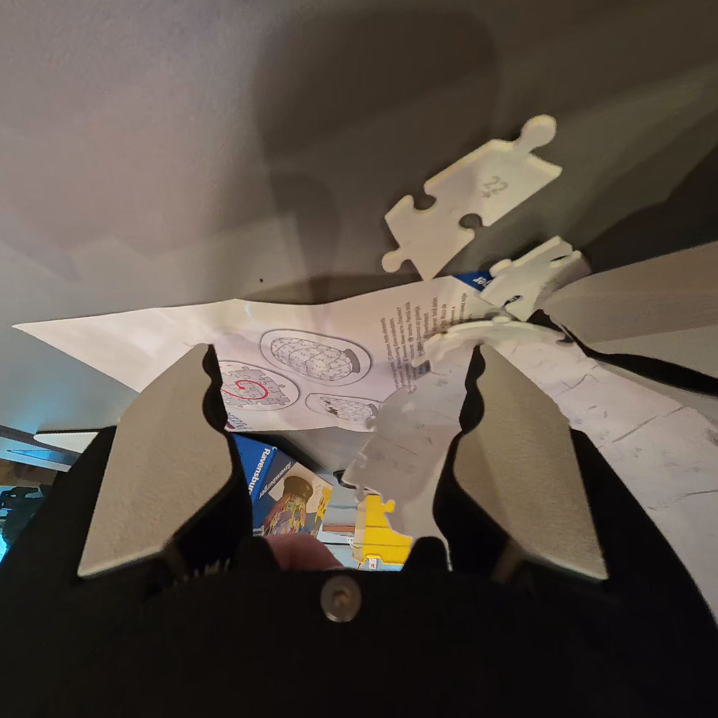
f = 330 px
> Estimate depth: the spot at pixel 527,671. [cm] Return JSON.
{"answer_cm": 4.2}
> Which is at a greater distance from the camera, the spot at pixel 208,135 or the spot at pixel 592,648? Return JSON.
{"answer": "spot at pixel 208,135"}
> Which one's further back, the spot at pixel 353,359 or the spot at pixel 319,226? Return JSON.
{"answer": "spot at pixel 353,359"}
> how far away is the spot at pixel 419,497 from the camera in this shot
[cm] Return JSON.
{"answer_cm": 14.3}
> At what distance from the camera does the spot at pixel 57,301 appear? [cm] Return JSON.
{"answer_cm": 12.1}
